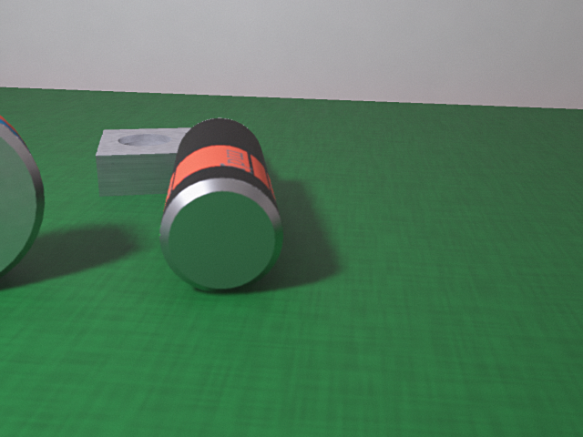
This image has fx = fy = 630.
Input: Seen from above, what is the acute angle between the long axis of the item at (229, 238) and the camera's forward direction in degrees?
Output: 7 deg
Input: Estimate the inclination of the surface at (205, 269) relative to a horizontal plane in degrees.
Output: 90 deg
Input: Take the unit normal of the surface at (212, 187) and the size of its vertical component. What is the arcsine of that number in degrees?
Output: 43 deg
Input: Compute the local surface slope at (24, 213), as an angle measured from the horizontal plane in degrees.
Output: 90 deg
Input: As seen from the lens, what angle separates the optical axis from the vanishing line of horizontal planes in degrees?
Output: 20 deg
